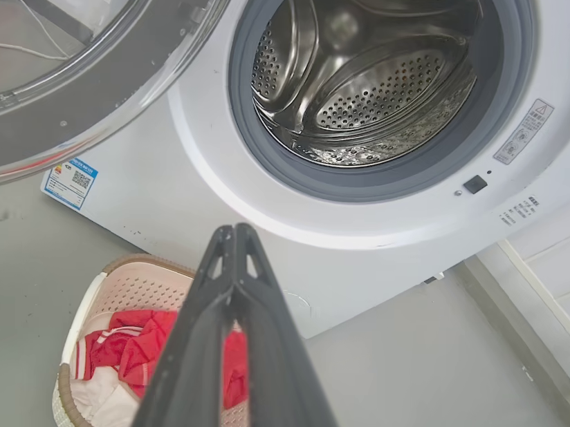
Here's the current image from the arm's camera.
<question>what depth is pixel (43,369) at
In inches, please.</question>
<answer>Its depth is about 16.9 inches.</answer>
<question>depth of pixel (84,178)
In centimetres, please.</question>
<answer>Roughly 52.3 centimetres.</answer>
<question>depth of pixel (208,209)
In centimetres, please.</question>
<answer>54.0 centimetres from the camera.</answer>
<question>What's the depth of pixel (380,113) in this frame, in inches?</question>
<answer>32.3 inches.</answer>
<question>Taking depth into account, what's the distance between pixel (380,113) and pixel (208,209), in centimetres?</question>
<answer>Approximately 49.7 centimetres.</answer>
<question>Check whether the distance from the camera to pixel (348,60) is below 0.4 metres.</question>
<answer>No.</answer>
